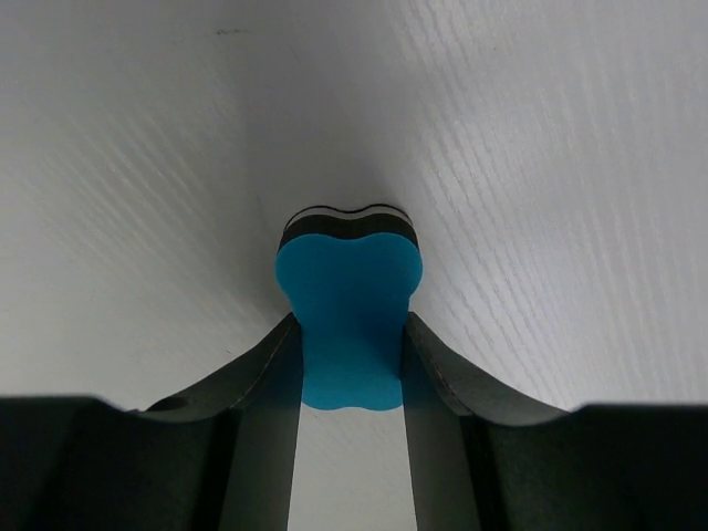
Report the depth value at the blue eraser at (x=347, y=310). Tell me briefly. 0.124m, roughly.
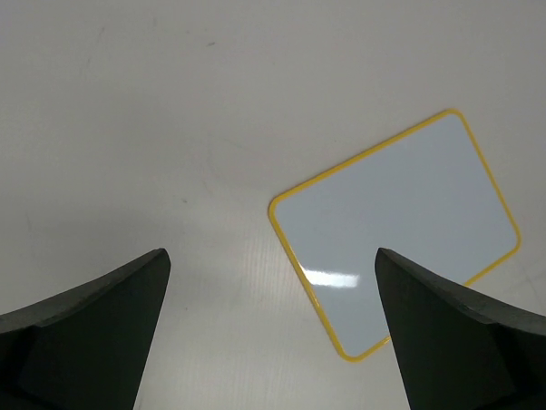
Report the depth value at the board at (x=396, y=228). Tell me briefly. 0.434m, roughly.
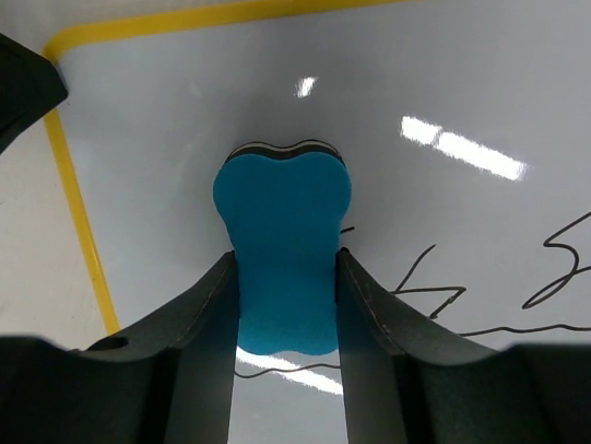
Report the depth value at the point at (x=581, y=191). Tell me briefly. 0.139m, roughly.
